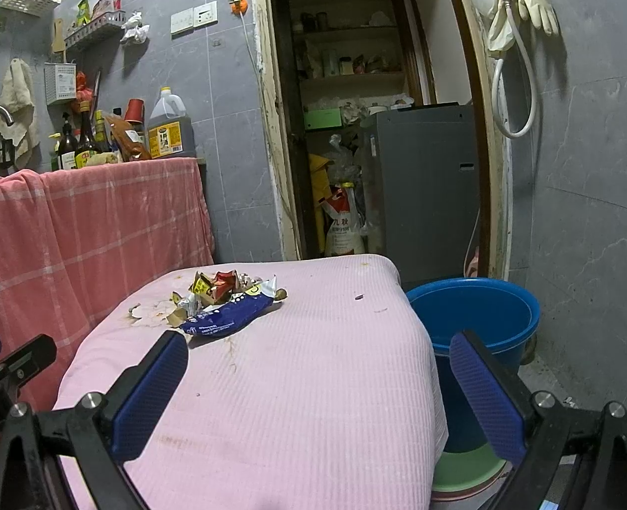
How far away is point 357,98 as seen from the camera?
6.427 ft

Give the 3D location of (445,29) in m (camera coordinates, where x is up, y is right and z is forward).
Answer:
(1.234, 0.724, 1.224)

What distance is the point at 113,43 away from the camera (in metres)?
0.757

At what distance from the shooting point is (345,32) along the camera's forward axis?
5.817 ft

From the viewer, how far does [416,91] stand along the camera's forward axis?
71.03 inches

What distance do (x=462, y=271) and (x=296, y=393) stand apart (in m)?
1.306

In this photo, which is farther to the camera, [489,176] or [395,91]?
[395,91]

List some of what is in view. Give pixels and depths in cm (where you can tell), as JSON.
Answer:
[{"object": "blue bucket", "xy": [475, 315], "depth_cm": 57.4}, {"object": "green basin", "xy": [465, 474]}, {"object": "blue bag", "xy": [226, 319], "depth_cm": 33.8}]

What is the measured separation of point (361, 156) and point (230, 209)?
954mm

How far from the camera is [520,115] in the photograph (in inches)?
29.13

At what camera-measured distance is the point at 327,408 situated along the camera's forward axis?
0.218 meters

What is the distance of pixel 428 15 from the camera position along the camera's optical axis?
54.07 inches

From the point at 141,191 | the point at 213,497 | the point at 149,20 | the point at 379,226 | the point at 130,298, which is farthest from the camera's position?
the point at 379,226

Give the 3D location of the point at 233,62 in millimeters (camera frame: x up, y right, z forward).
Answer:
(592, -248, 787)

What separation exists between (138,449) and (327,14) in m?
2.507

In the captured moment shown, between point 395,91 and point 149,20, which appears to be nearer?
point 149,20

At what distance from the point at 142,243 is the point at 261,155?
0.463 m

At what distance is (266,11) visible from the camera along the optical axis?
0.737 metres
